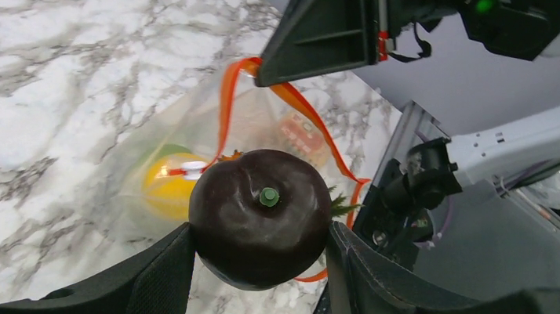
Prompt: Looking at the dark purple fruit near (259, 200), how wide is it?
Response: 5.7 cm

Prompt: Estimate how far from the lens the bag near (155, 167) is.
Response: 30.4 cm

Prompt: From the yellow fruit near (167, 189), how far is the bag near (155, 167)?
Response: 2.8 cm

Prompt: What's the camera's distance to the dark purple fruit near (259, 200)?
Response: 12.9 cm

